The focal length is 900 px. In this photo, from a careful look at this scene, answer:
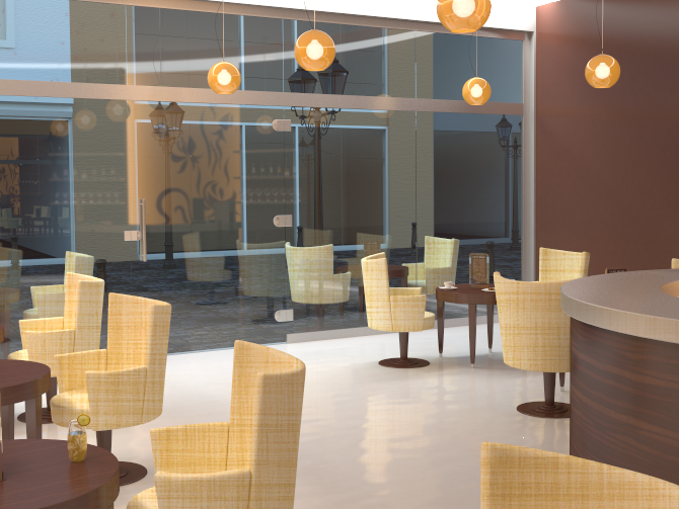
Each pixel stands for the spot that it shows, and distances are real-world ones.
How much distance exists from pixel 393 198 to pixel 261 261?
1.73 m

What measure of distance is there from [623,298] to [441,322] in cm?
429

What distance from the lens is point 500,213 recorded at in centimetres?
1076

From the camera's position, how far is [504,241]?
1082 cm

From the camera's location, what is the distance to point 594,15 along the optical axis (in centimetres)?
988

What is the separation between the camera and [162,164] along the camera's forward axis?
8765 mm

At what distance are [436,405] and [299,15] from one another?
15.0 ft

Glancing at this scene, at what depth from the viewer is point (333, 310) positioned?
977 cm

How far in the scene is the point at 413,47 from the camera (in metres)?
10.0

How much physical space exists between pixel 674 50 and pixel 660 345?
19.5ft

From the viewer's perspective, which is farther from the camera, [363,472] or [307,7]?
[307,7]

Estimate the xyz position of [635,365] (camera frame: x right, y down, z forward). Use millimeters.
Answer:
(1310, 492, 3976)

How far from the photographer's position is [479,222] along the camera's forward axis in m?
10.6

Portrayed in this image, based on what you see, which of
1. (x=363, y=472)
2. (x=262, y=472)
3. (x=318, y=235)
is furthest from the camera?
(x=318, y=235)

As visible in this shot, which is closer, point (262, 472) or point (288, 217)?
point (262, 472)

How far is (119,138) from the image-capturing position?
28.0 feet

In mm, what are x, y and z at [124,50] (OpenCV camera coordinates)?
(-2047, -1947, 8512)

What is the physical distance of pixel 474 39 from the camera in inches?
411

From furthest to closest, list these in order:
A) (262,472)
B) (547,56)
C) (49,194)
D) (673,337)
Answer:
1. (547,56)
2. (49,194)
3. (673,337)
4. (262,472)

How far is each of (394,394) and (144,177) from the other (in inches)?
131

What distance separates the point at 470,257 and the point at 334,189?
1.86m

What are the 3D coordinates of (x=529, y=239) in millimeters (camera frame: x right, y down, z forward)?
(2327, -187, 10989)

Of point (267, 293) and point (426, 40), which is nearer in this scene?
point (267, 293)
